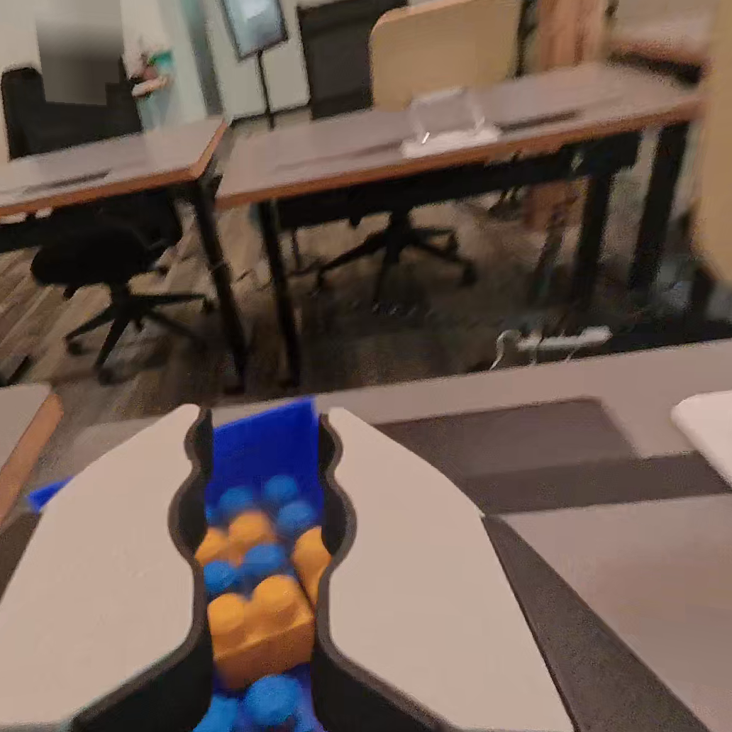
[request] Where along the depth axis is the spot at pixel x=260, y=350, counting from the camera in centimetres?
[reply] I'd estimate 221.9cm.
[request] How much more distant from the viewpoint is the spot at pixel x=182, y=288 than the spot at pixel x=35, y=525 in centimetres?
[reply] Close to 281.8cm.
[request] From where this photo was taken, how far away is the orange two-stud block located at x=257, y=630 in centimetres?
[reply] About 31.5cm from the camera.
